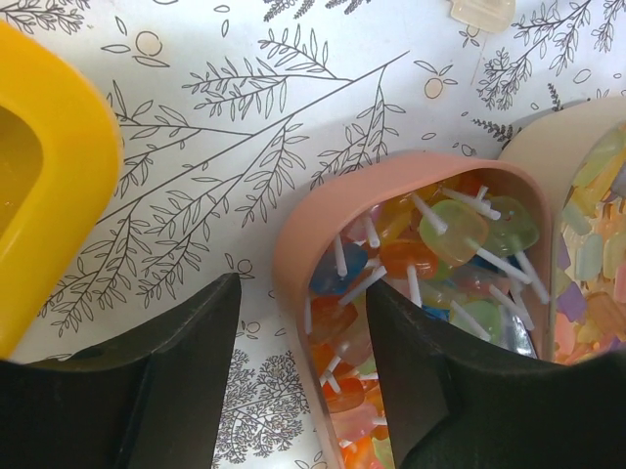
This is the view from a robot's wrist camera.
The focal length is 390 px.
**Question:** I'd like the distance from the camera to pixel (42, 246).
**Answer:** 7.0 centimeters

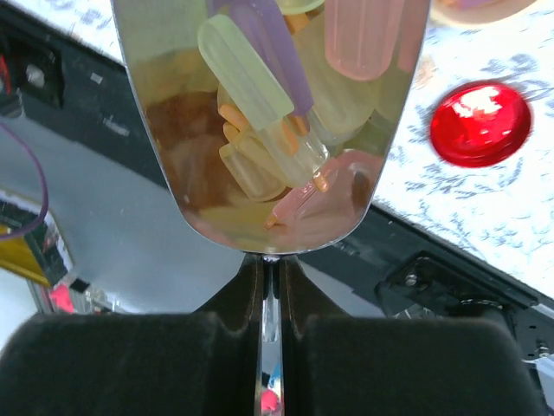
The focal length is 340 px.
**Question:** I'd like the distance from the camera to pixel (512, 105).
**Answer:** 23.0 centimeters

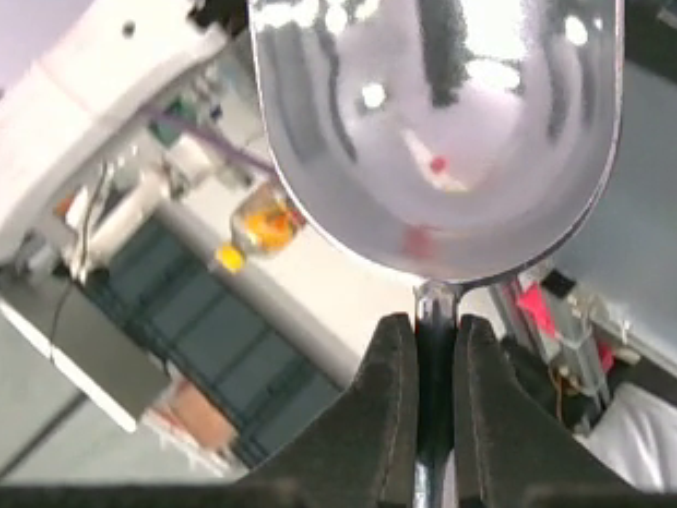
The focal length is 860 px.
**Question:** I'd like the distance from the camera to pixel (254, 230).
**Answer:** 92.9 centimeters

